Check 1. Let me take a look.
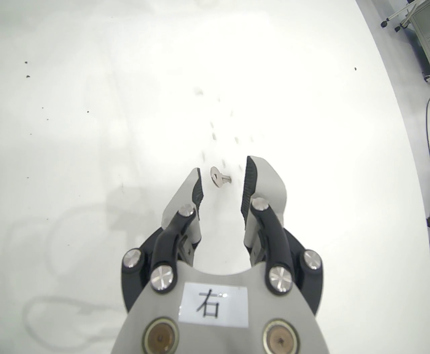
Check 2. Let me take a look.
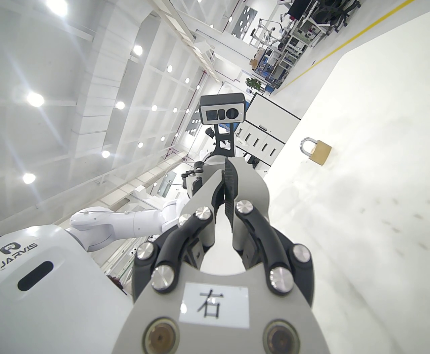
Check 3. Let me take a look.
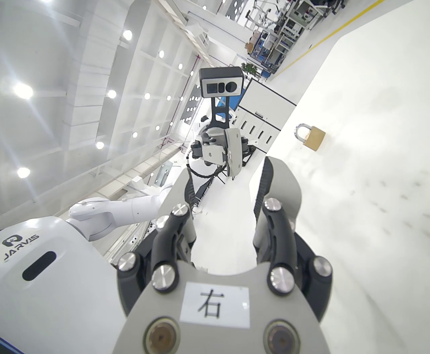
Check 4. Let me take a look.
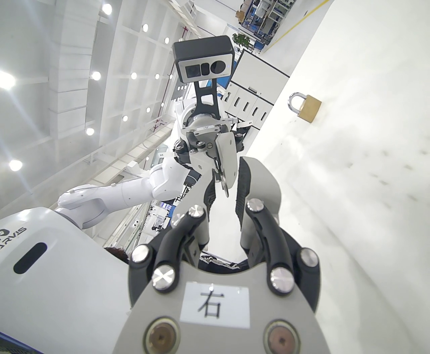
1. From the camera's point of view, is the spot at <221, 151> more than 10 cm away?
yes
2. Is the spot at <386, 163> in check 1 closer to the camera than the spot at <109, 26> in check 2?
yes
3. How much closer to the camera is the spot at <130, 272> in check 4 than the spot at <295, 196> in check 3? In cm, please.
3.3
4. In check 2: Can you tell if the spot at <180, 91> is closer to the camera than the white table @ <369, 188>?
no
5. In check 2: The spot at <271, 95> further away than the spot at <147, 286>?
yes
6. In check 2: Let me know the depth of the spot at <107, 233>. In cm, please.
51.9
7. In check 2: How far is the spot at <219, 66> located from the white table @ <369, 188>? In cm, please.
756.2
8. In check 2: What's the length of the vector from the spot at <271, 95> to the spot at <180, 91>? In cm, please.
361.0
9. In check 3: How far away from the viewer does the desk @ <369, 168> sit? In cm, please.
19.4
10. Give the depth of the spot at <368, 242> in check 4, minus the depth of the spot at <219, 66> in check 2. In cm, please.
-637.3
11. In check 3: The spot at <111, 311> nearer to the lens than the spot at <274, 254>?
no
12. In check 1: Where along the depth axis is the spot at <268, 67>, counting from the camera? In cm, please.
19.3
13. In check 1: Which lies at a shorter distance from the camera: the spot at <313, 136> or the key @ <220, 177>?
key @ <220, 177>
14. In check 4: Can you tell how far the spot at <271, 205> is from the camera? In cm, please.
9.5
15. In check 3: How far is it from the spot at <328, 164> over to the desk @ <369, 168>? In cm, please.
8.4
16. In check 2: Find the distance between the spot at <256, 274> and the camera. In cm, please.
6.1
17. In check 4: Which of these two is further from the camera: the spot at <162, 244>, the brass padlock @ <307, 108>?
brass padlock @ <307, 108>
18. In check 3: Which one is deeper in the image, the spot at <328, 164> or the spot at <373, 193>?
spot at <328, 164>
